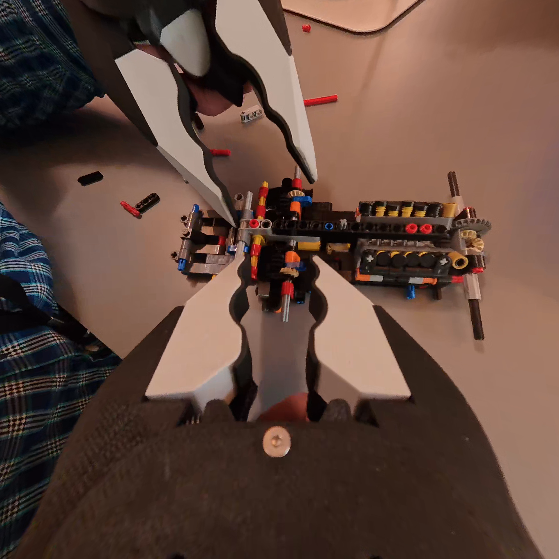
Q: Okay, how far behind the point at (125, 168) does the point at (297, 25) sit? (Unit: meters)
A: About 0.062 metres
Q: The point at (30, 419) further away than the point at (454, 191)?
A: No
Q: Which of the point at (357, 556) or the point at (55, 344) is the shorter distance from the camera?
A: The point at (357, 556)
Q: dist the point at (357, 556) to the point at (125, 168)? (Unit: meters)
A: About 0.310 metres
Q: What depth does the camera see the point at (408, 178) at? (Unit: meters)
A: About 0.195 metres
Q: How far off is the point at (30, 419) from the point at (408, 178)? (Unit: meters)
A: About 0.300 metres
